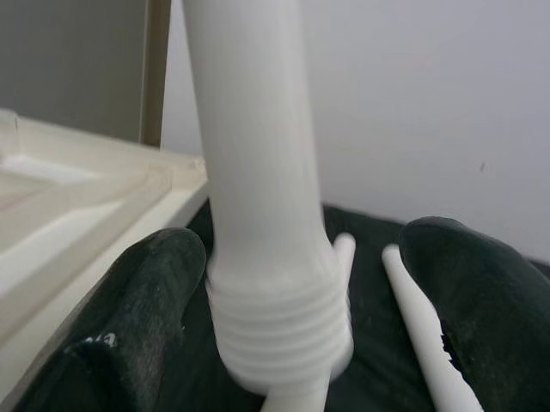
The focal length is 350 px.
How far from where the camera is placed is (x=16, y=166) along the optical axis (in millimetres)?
425

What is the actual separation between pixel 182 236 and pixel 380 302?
0.266 meters

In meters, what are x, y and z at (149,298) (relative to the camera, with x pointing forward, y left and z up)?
(0.065, 0.023, -0.018)

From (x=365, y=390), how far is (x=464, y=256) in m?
0.185

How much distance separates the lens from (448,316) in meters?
0.078

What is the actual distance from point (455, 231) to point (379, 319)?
0.761 feet

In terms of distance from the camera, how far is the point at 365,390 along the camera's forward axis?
8.76 inches

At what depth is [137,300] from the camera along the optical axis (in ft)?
0.202

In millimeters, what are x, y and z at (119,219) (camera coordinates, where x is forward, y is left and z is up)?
(365, 163, -19)

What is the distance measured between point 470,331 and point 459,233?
2.2 centimetres

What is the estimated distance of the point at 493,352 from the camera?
0.214ft

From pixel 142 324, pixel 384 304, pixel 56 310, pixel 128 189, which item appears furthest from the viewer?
pixel 128 189

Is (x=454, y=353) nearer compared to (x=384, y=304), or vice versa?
(x=454, y=353)

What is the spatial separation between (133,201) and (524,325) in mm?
409

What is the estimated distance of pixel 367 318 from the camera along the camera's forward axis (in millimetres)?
286

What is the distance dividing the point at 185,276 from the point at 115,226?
0.301 meters

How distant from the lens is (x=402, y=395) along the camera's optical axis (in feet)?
0.748

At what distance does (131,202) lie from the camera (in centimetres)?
40.8

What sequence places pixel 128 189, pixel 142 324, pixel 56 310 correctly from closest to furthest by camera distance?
pixel 142 324, pixel 56 310, pixel 128 189

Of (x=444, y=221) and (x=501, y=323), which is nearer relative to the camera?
(x=501, y=323)

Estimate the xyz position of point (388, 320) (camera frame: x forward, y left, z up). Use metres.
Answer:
(0.292, -0.095, -0.101)

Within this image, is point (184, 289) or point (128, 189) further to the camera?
point (128, 189)

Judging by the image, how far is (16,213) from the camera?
31.7 cm
